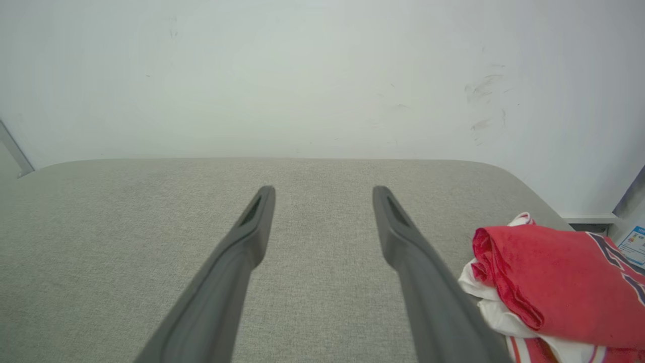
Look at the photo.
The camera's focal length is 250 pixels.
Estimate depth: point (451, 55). 555 millimetres
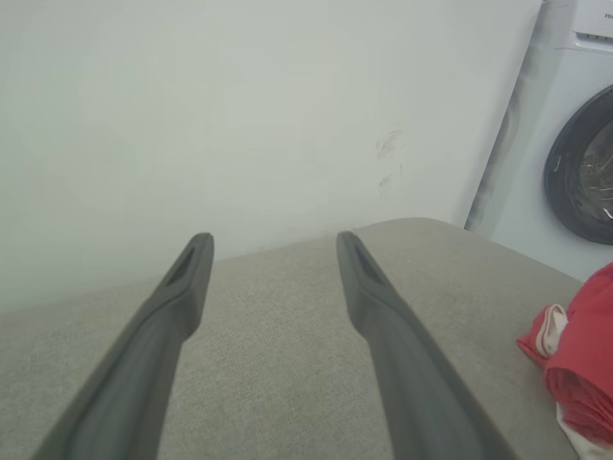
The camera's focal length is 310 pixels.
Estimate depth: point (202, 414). 217 millimetres
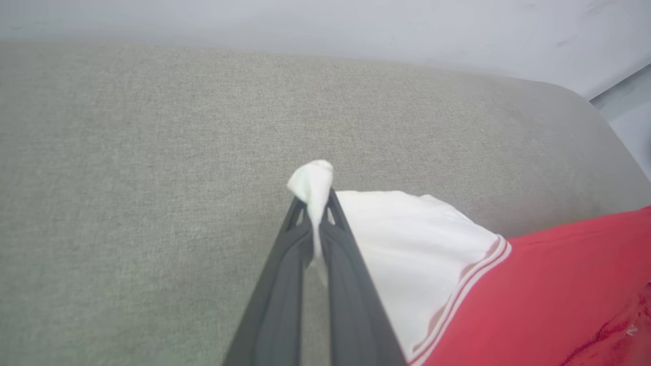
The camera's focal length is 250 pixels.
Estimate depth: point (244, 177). 209 millimetres
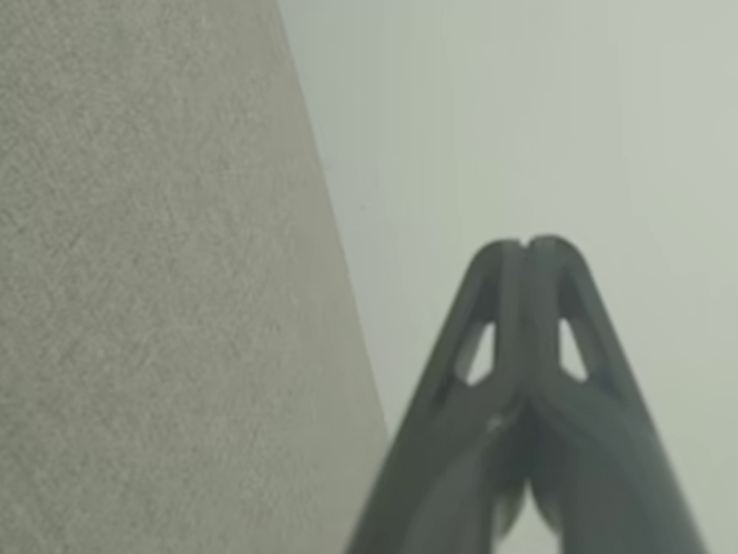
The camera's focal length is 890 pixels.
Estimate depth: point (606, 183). 668 millimetres
